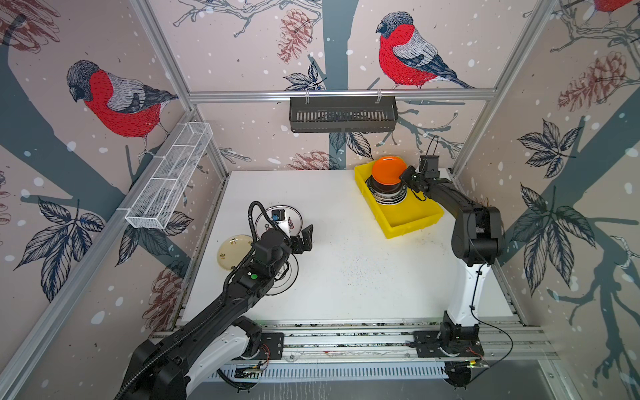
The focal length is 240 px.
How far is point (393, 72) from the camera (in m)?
0.934
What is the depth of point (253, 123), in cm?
108.8
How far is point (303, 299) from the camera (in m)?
0.841
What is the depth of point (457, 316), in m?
0.637
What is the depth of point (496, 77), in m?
0.933
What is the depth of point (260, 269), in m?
0.609
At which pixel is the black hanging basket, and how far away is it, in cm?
(309, 114), 97.2 cm
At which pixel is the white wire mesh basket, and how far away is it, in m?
(159, 196), 0.743 m
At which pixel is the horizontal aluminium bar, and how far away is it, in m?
(492, 95), 0.959 m
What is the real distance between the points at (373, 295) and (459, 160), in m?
0.818
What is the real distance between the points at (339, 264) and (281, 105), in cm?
69.4
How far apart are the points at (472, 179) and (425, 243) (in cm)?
42.7
